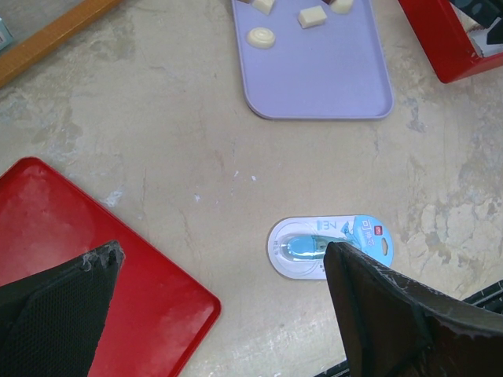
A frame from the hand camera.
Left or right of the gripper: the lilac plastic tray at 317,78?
right
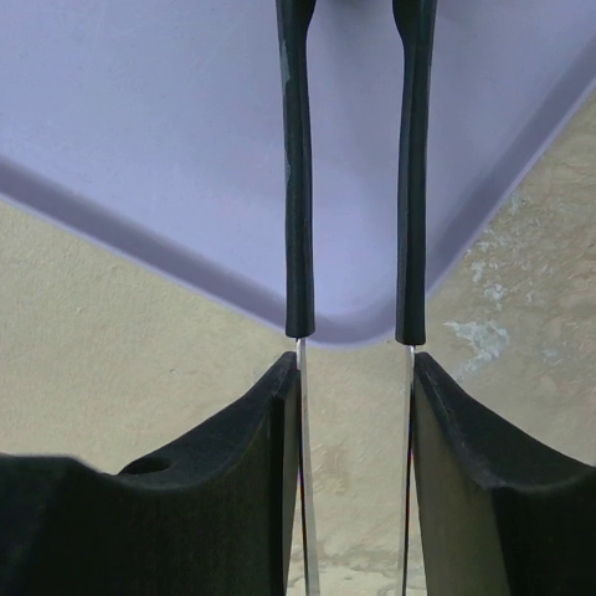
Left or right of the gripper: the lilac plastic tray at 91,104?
left
